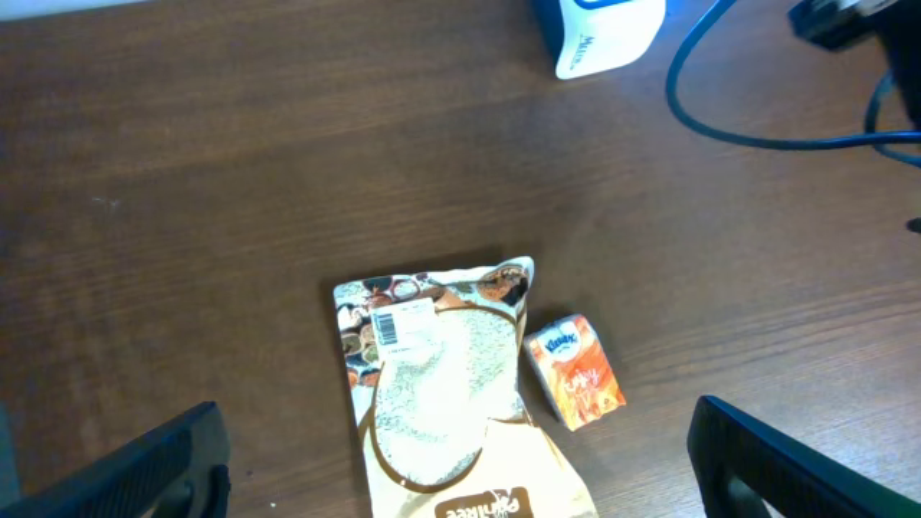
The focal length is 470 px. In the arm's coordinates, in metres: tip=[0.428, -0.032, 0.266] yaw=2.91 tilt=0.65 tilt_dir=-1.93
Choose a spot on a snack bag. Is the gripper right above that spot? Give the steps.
Snack bag: at (433, 403)
Spot straight below the gripper: (428, 371)
Offset right in the picture ≈ 0.004 m
Offset up in the picture ≈ -0.024 m
Picture right, in the arm's axes = (cos(yaw), sin(yaw)) = (cos(2.91), sin(2.91)) = (-0.973, 0.230)
Picture up, in the arm's axes = (-sin(yaw), cos(yaw)) = (-0.230, -0.973)
Move = offset right × picture right + offset up × picture up = 0.004 × (-0.973, 0.230) + (-0.024) × (-0.230, -0.973) = (0.002, 0.024) m
Target = tip + move = (0.428, -0.032) + (0.002, 0.024) = (0.430, -0.008) m
Length of the move = √(0.002² + 0.024²) = 0.024 m
Lined up (within 0.02 m)? 0.024 ≥ 0.02, so no
